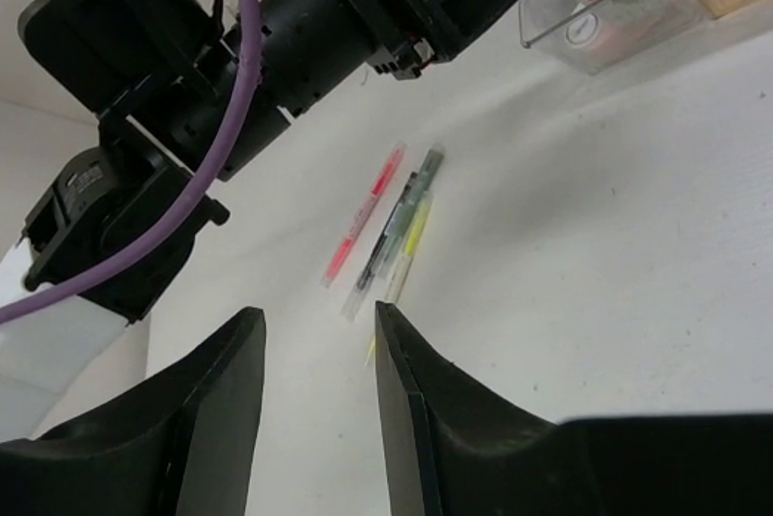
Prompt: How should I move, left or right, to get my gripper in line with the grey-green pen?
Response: right

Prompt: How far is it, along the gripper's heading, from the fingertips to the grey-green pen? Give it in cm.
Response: 24.5 centimeters

